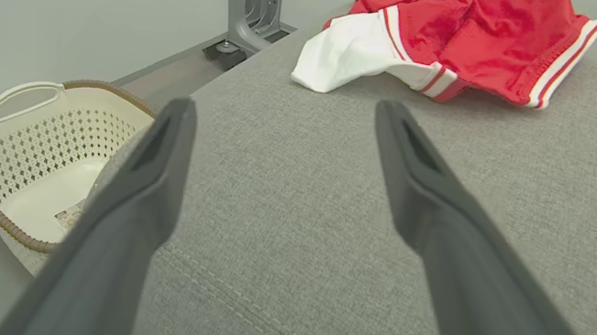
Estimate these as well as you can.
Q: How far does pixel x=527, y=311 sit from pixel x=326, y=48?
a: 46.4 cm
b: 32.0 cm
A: b
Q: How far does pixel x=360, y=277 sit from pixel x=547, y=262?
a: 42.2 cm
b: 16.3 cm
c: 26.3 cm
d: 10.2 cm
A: d
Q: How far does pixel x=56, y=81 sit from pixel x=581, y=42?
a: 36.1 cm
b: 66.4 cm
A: b
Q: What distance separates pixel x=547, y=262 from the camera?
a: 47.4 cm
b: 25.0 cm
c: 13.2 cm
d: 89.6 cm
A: b
